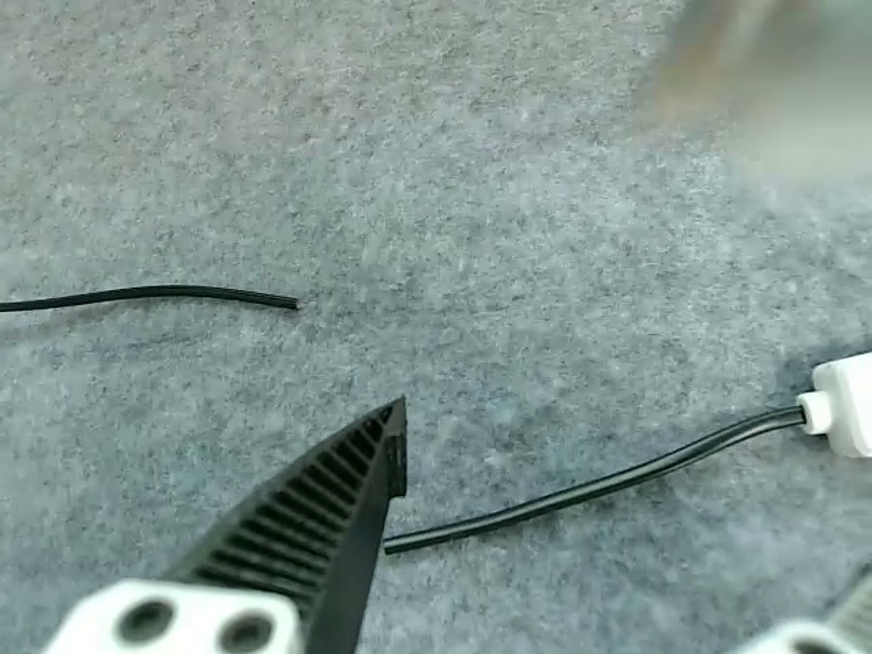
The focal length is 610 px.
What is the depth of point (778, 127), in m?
0.223
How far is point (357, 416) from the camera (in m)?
0.210
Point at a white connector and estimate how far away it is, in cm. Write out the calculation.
Location: (837, 408)
Edges: (834, 361), (834, 450)
Apparent span = 450 - 361 = 89 px
Actual span ≈ 2.7 cm
Depth = focal length * actual span / apparent span = 610 * 2.7 / 89 = 18.5 cm
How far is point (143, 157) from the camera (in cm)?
27.0
